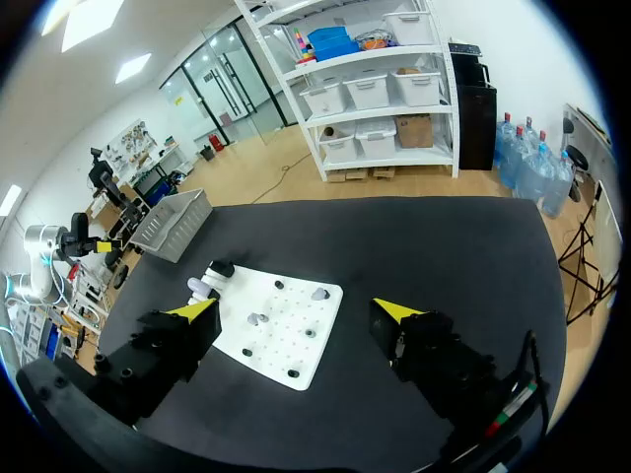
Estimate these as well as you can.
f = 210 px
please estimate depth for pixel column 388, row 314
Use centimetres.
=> Looks like 8.1 cm.
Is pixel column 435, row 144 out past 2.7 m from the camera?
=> No.
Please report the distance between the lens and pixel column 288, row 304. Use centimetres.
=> 29.9 cm from the camera.
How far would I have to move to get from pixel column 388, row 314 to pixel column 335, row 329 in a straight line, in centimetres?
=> My estimate is 19.6 cm.
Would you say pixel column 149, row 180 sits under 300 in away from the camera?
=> Yes.
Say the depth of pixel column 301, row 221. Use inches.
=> Close to 16.7 in.
